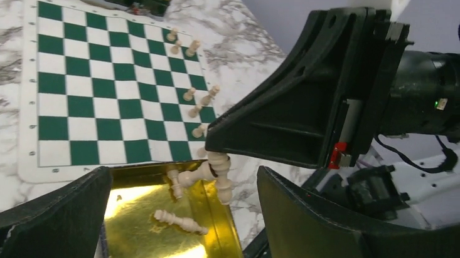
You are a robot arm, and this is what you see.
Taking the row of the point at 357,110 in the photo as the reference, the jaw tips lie below it.
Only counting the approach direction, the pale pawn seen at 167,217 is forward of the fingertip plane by 7.1 cm.
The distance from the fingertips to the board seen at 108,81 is 33.7 cm.
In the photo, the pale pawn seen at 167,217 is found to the left of the gripper.
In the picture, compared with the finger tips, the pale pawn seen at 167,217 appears lower.
